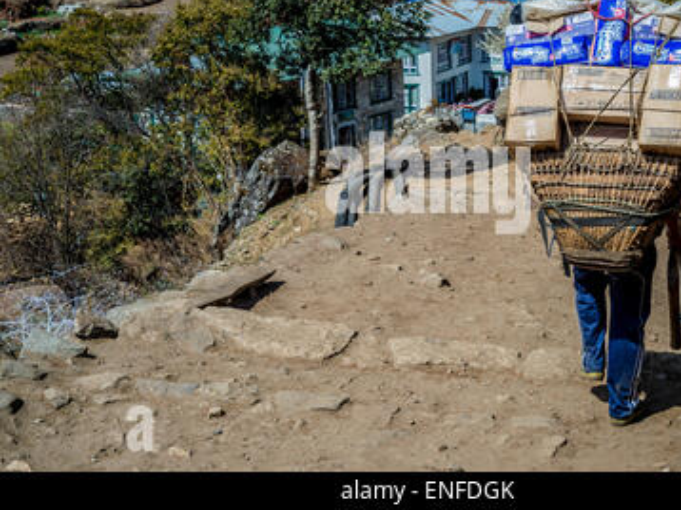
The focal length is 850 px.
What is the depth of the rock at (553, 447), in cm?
435.2
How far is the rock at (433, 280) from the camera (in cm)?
786.3
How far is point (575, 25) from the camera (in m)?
4.56
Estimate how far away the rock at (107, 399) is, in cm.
503.1
